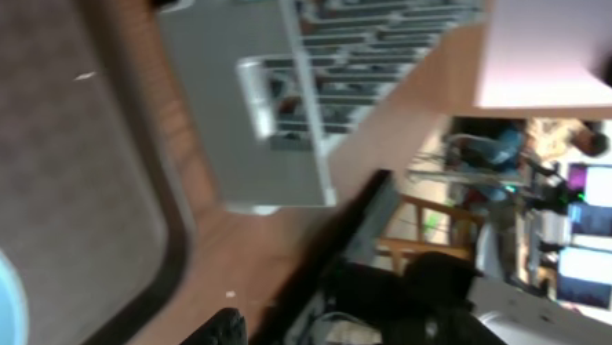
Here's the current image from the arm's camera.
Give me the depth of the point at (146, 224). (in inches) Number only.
11.9

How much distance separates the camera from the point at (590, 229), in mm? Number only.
2719

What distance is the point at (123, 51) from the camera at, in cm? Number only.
26.4

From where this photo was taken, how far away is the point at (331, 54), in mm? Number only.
318

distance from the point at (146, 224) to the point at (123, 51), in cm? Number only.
11.0

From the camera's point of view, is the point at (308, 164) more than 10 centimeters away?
yes

